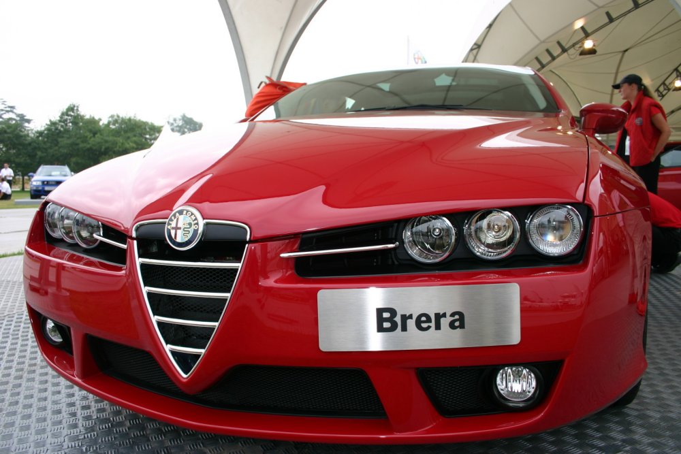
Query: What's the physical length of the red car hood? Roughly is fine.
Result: 1.6 metres or so.
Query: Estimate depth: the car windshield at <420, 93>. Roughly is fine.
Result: 3.7 metres or so.
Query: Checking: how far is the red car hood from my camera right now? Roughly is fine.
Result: It's about 2.3 metres away.
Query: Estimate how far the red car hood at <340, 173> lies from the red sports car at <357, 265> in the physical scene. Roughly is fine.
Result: They're about 0.3 metres apart.
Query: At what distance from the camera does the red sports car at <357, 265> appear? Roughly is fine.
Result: Looks like 2.2 metres.
